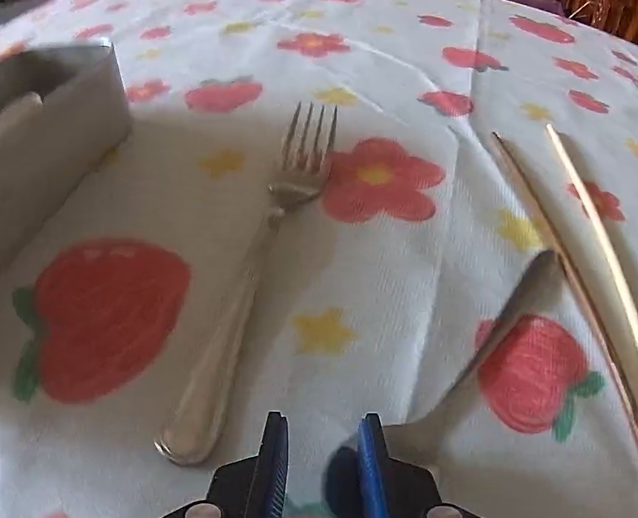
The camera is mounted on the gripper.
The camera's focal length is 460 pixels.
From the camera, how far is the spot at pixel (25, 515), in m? 0.107 m
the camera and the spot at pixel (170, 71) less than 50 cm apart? yes
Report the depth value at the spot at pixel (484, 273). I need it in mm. 177 mm
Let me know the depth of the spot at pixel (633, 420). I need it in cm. 13.0 cm
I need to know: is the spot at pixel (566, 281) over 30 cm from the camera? no
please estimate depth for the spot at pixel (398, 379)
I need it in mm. 145 mm
